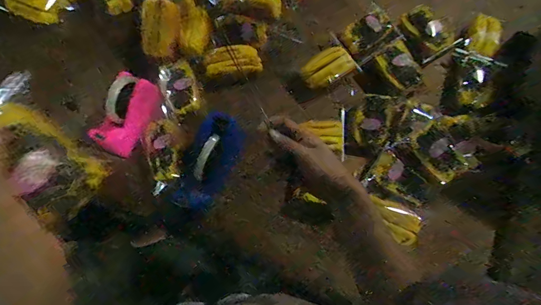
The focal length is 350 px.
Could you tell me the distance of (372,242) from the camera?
2.080 feet

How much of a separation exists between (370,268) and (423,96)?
34.8 cm

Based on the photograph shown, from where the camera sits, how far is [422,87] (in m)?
0.695

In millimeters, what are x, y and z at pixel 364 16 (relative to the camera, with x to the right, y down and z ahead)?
(182, -264, 687)

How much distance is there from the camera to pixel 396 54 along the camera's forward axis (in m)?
0.690

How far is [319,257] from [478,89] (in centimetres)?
42.7

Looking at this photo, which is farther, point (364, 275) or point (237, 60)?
point (237, 60)

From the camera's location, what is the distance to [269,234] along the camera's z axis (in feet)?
2.189

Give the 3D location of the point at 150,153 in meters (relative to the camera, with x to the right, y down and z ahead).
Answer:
(-0.226, 0.001, 0.669)

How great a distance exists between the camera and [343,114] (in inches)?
26.84

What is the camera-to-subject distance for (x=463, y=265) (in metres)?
0.615

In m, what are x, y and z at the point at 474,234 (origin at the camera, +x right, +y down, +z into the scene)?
(0.359, 0.143, 0.622)

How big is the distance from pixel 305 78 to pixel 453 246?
1.341 ft

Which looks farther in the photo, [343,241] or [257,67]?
[257,67]

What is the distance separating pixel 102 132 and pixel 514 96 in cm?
76.0

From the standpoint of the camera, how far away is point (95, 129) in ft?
2.077

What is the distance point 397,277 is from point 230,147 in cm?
37.5

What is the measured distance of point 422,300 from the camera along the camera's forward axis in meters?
0.600

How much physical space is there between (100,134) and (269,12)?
0.397m

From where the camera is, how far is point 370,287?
0.633m
